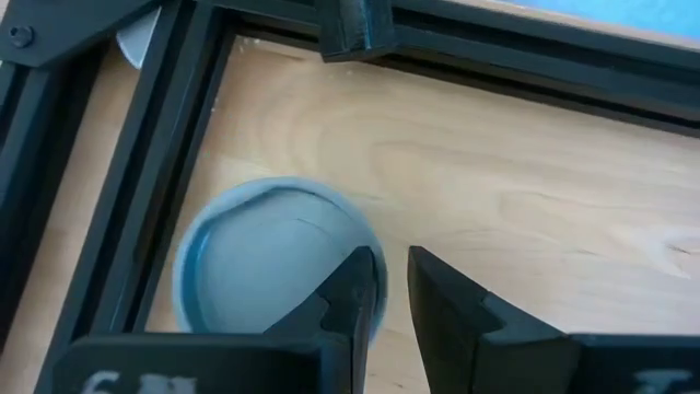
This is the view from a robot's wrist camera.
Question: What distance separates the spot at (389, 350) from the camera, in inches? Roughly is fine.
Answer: 5 in

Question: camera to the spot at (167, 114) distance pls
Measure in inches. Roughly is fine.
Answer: 5 in

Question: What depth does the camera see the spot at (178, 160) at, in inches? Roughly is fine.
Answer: 5 in

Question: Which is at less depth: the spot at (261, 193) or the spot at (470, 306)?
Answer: the spot at (470, 306)

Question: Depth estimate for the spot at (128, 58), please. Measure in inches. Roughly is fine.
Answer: 5 in

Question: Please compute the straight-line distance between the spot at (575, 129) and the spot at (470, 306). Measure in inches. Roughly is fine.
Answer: 4 in

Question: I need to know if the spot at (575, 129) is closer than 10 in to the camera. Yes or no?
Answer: yes

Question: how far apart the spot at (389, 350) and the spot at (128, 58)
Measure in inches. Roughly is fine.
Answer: 6 in

